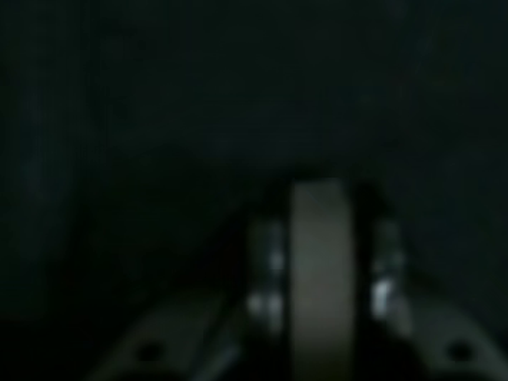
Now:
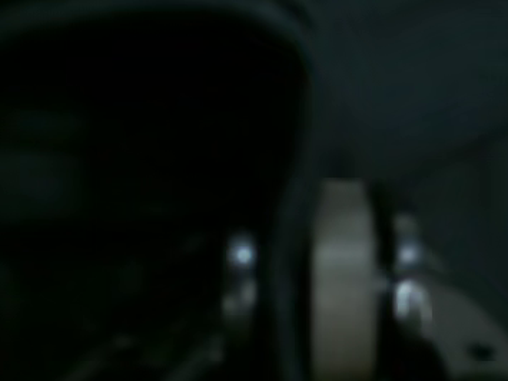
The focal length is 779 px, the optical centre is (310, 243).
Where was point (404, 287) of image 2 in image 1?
on the gripper
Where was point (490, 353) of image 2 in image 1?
on the gripper
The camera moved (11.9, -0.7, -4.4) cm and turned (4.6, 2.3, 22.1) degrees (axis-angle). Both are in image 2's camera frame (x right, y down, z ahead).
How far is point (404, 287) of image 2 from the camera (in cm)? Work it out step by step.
Same point in image 1: it moves with the camera, so can't triangulate
Depth by eye ≈ 9.7 cm
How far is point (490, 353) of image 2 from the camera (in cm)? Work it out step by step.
Same point in image 1: it moves with the camera, so can't triangulate
Depth by eye ≈ 8.6 cm
